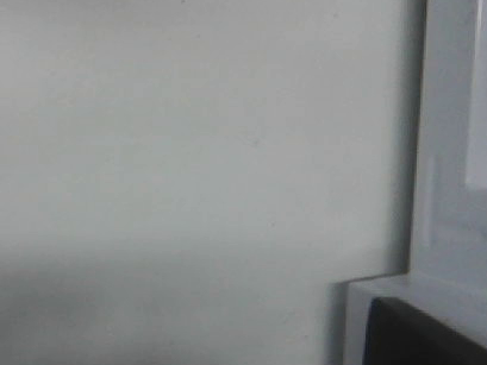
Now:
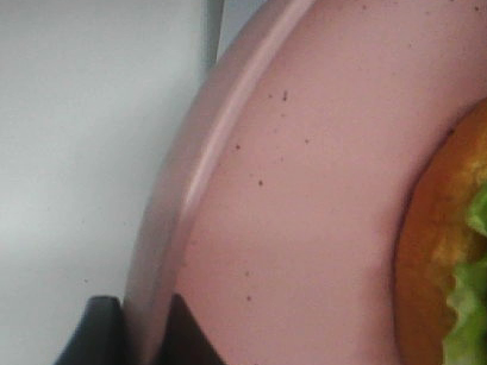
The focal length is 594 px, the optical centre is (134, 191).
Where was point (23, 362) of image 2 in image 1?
[309, 90]
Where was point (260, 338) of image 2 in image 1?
out of view
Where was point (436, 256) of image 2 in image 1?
out of view
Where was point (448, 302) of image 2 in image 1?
out of view
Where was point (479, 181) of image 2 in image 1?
out of view
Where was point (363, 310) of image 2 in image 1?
out of view
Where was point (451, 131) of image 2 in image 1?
out of view
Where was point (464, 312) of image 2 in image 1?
out of view
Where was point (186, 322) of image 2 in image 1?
on the gripper
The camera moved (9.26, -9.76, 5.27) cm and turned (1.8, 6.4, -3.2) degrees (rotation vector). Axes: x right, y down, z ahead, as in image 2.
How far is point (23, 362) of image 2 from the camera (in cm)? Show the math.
Same point in image 1: (309, 90)
Lens distortion: small
Without the rotation = (309, 90) rotated by (-1.8, -6.4, 3.2) degrees = (243, 119)
Disparity in y = 119 - 362 = -243 px
Pixels from centre = 119 - 191 = -72 px
Depth = (focal length * move down - pixels from centre * move ahead) / disparity = (594 * (-9.76) - (-72) * 5.27) / (-243) = (-5797.44 - (-379.44)) / (-243) = -5418 / (-243) = 22.3 cm
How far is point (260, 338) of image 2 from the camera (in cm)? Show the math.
Same point in image 1: out of view, so can't triangulate
Depth by eye ~ 13.3 cm
